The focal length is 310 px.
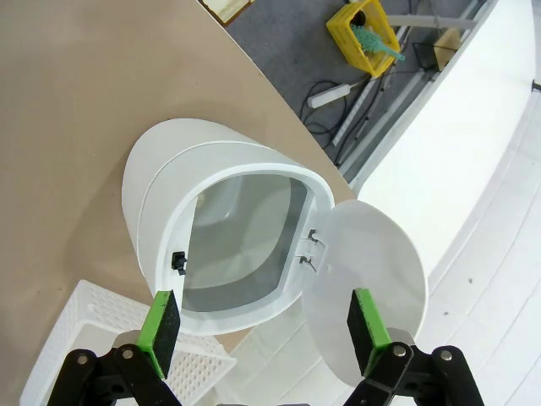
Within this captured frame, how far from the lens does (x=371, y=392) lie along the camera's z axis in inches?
2.84

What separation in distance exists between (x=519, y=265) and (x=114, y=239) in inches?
55.70

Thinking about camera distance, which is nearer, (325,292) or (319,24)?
(325,292)

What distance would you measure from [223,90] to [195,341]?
0.888 ft

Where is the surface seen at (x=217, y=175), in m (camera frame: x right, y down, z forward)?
(-0.028, -0.018, 0.156)

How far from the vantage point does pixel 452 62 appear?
478 mm

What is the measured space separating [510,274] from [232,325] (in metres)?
1.312

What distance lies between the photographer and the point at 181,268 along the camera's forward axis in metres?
0.173

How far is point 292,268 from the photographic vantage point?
241mm

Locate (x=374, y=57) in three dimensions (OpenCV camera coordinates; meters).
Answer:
(0.536, -0.799, 1.394)

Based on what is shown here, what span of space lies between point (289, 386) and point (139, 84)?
4.654 ft

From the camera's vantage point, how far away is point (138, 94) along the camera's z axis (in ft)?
0.762

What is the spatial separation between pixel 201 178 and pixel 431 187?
597 millimetres

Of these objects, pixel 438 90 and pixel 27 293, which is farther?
pixel 438 90

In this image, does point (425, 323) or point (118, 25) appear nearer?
point (118, 25)

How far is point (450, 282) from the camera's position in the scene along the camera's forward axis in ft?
3.813

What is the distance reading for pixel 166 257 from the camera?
0.535 ft

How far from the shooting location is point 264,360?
142.6cm

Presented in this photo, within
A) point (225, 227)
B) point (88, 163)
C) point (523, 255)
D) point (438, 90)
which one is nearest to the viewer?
point (88, 163)

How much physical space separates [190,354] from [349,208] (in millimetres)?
281

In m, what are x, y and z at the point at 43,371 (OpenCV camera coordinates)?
(-0.247, 0.174, 0.232)

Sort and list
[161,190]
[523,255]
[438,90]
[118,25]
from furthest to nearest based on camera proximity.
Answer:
[523,255] > [438,90] > [118,25] > [161,190]

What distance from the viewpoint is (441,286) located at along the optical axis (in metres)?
1.181
